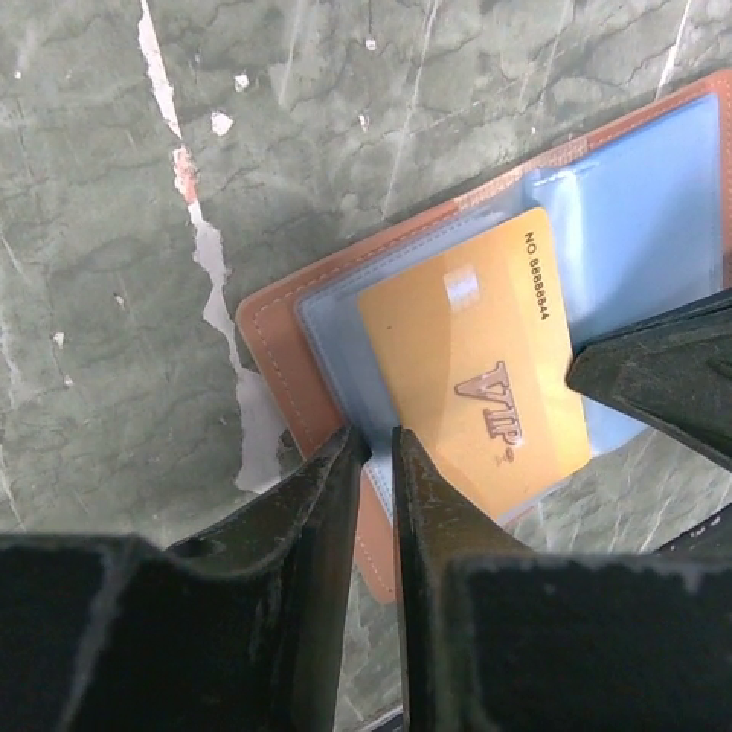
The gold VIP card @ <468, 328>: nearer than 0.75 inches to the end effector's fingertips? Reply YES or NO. NO
